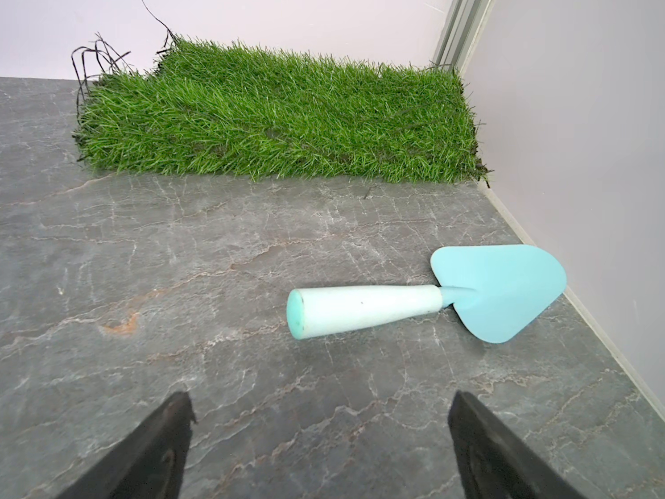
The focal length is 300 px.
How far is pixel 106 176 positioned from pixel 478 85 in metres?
0.435

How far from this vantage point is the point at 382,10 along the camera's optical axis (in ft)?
1.192

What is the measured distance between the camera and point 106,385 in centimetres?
15.0

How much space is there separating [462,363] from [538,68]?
0.320 metres

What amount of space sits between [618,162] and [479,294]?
18.6 cm

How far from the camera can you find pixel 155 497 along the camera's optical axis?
0.261 ft

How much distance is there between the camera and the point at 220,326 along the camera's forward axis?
17.9 cm

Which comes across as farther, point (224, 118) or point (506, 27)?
point (506, 27)

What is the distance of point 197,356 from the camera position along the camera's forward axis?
0.167 m

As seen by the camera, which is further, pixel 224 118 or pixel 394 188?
pixel 394 188

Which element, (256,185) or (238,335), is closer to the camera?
(238,335)

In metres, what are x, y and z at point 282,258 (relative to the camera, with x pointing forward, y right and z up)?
(0.218, -0.037, -0.006)

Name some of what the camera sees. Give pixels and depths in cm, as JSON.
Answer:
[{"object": "light-blue trowel", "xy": [422, 301], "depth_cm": 19.4}]

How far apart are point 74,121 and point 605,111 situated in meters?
0.501

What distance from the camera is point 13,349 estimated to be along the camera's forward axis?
6.00 inches

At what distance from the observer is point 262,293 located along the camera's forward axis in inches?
7.78

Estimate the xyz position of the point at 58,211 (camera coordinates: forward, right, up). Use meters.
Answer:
(0.210, -0.202, 0.026)

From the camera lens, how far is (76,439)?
0.135 m
